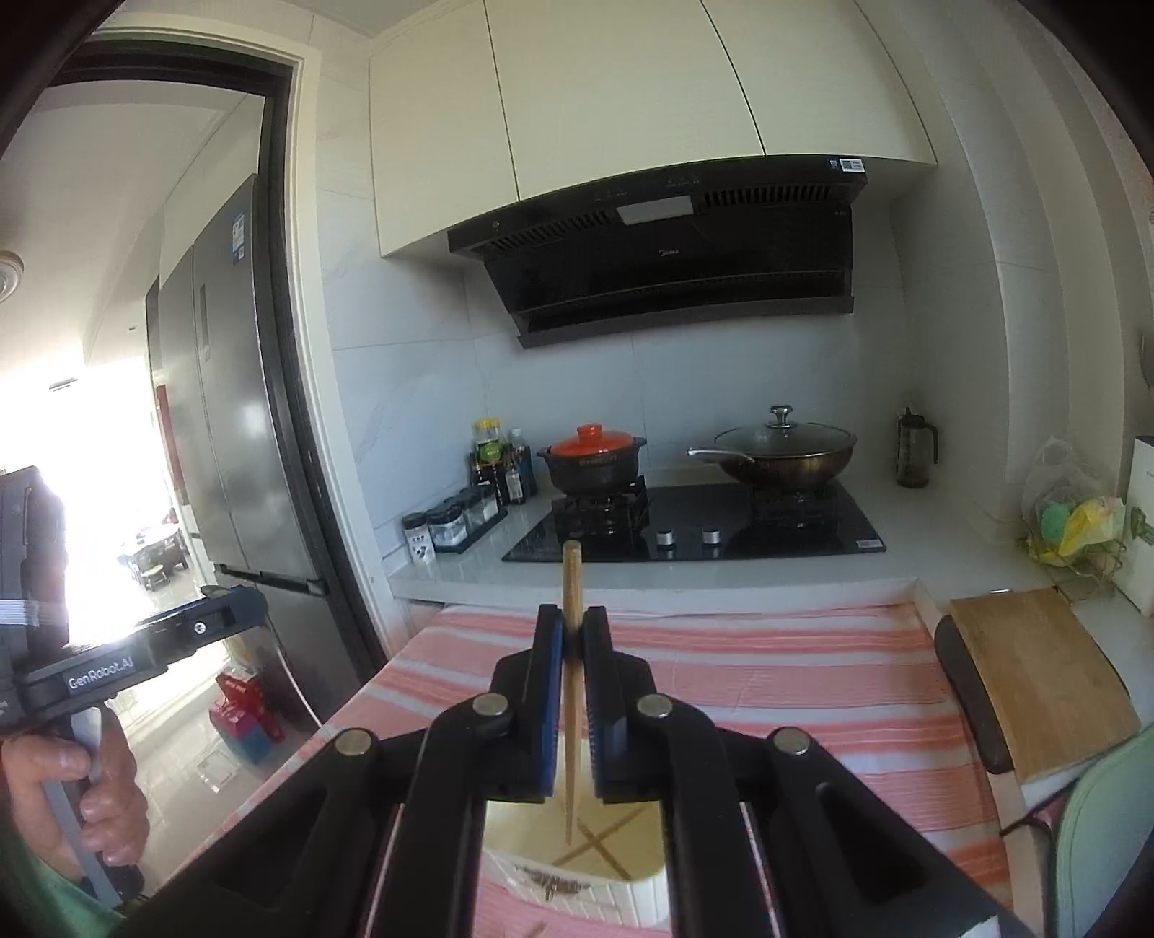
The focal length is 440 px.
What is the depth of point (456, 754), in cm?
6.6
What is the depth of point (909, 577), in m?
0.540
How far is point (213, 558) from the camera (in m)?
1.214
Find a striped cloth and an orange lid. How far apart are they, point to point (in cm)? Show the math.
Striped cloth: at (859, 679), depth ≈ 45.2 cm
Orange lid: at (591, 441), depth ≈ 95.3 cm
Gap across the image ≈ 48.8 cm
Depth gap = 95.3 − 45.2 = 50.1 cm
Total distance = √(gap across the image² + depth gap²) = √(48.8² + 50.1²) = 69.9 cm
